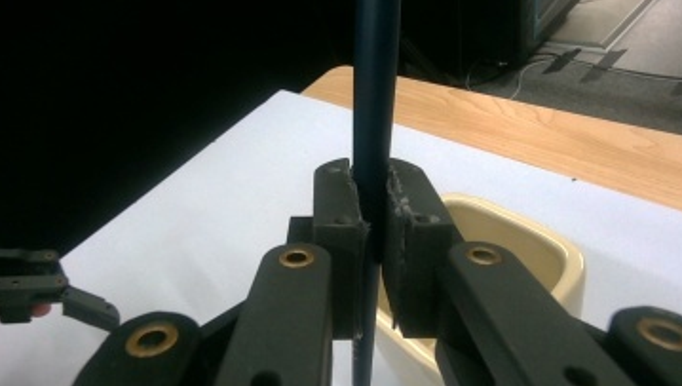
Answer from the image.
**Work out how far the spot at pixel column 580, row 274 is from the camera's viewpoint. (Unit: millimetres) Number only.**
162

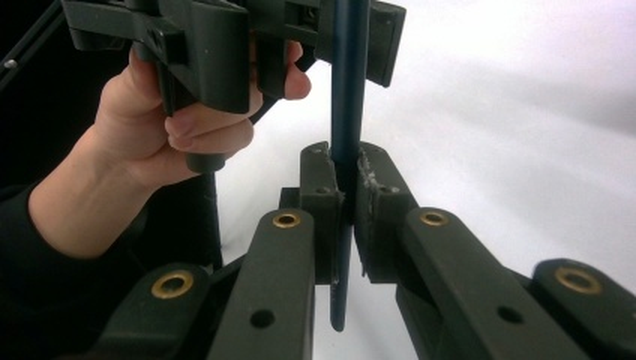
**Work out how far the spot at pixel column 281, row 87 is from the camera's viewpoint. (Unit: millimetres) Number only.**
176

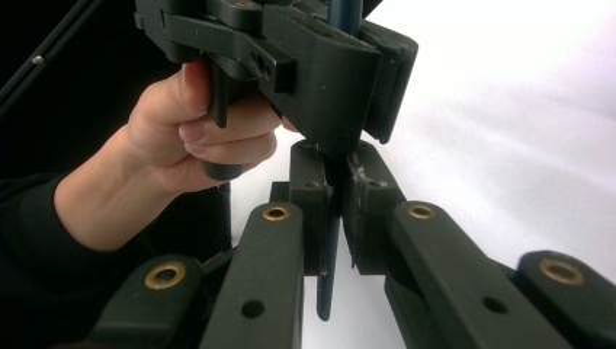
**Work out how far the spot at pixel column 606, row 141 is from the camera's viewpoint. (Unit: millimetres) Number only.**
160

